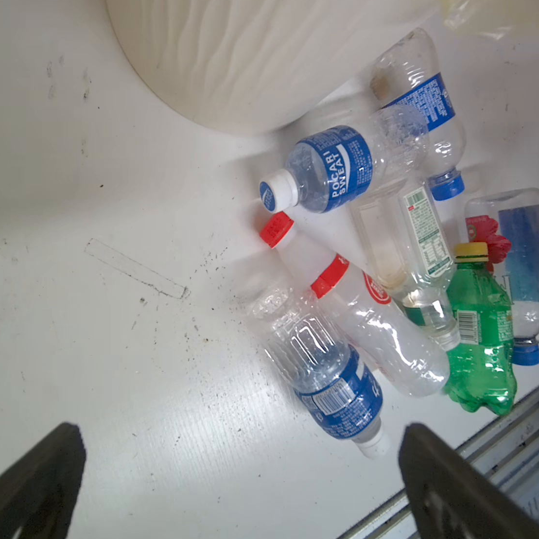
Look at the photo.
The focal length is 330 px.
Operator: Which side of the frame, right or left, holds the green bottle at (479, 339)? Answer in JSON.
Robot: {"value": "right"}
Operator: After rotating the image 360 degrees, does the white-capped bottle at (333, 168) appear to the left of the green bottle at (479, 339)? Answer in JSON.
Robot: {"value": "yes"}
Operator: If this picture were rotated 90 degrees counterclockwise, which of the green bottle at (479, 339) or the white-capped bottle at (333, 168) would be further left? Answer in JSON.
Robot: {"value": "the white-capped bottle"}
